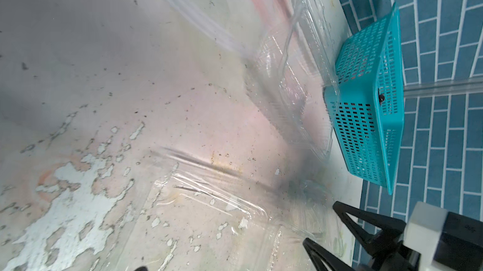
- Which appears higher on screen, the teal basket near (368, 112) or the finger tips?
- The teal basket near (368, 112)
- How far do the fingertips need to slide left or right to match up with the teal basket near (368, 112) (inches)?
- Right: 8.4 in
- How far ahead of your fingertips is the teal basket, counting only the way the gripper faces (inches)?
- 12.0 in
